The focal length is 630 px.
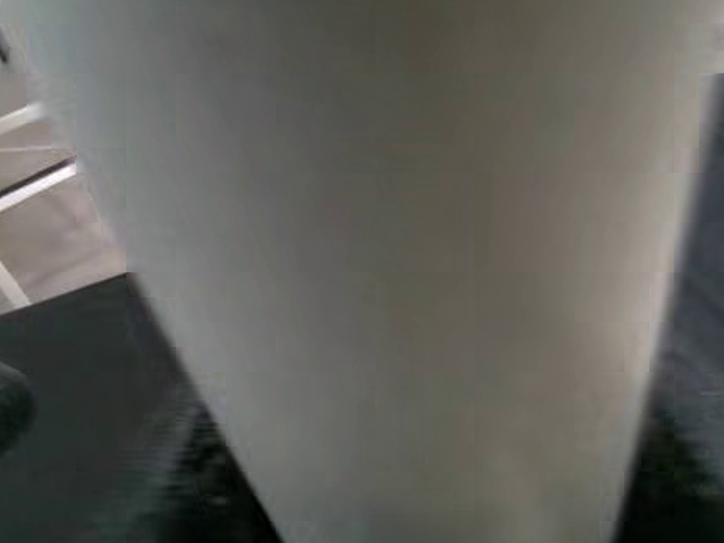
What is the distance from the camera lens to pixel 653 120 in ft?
0.148

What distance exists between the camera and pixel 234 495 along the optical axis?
0.064 m

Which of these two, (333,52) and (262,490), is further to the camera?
(262,490)

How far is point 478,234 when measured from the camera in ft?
0.152

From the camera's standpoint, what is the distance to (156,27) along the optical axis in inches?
1.57

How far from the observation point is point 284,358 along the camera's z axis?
5.7cm

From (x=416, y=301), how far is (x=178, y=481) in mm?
33

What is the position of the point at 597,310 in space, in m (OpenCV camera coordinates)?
(0.020, 0.003, 0.053)

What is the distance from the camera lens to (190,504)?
0.207 feet

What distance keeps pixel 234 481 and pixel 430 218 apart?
0.116 feet

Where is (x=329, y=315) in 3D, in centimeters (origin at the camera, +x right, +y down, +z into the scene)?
(-0.3, 0.3, 5.1)

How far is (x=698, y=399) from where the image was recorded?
0.066 meters

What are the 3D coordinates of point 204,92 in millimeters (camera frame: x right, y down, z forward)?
(-11, -12, 42)

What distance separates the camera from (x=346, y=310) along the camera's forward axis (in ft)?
0.167

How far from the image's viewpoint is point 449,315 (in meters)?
0.050

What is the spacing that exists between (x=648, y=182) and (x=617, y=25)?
0.54 inches

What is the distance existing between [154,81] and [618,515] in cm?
6.0
